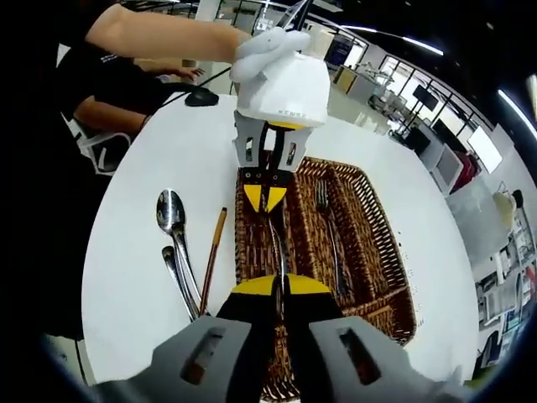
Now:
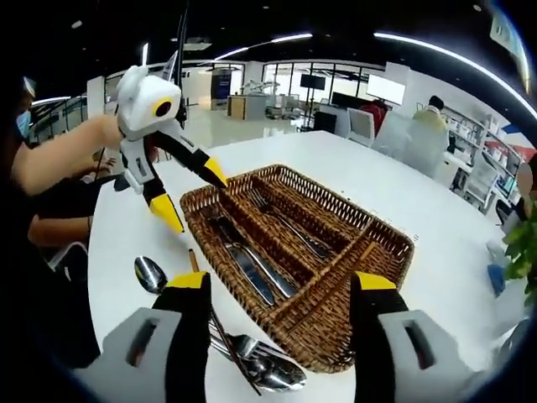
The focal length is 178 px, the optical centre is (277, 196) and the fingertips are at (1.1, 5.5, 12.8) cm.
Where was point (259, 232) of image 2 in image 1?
[301, 232]
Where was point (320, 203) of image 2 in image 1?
[374, 235]
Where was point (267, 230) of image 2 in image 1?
[309, 234]
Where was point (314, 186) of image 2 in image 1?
[380, 215]
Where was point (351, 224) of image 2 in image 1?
[385, 275]
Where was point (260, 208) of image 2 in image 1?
[318, 205]
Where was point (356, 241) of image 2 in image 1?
[376, 302]
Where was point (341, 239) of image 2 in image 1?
[365, 284]
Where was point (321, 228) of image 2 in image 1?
[358, 265]
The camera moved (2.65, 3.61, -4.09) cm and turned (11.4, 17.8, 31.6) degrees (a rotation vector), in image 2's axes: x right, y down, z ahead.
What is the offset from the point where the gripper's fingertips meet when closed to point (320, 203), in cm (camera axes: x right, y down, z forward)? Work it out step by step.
Same point in image 1: (374, 235)
Lens distortion: too large to triangulate
Estimated depth ≈ 37.3 cm
Right of the camera ≈ 9.2 cm
Down from the camera ≈ 1.6 cm
Offset = (right, down, depth) - fingertips = (9.2, 1.6, 37.3) - (1.1, 5.5, 12.8) = (8.1, -3.9, 24.5) cm
Between the fingers? no
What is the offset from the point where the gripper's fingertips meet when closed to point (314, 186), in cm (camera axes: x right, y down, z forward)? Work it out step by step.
Same point in image 1: (380, 215)
Lens distortion: too large to triangulate
Estimated depth ≈ 37.5 cm
Right of the camera = (x - centre x) * depth / focal length = (314 - 277) * 37.5 / 178 = 7.8 cm
Down from the camera = (y - centre y) * depth / focal length = (186 - 196) * 37.5 / 178 = -2.1 cm
Offset = (right, down, depth) - fingertips = (7.8, -2.1, 37.5) - (1.1, 5.5, 12.8) = (6.7, -7.6, 24.7) cm
Between the fingers? no
